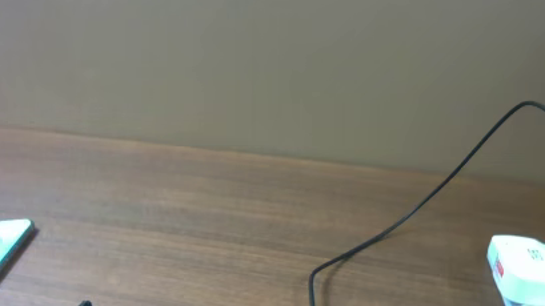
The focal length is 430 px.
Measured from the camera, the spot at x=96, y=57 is 66.9cm away.
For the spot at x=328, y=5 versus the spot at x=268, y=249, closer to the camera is the spot at x=268, y=249.
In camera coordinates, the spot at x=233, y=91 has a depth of 63.5cm.
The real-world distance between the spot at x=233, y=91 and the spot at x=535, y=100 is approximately 40.7cm.
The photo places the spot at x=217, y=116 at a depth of 65.8cm.
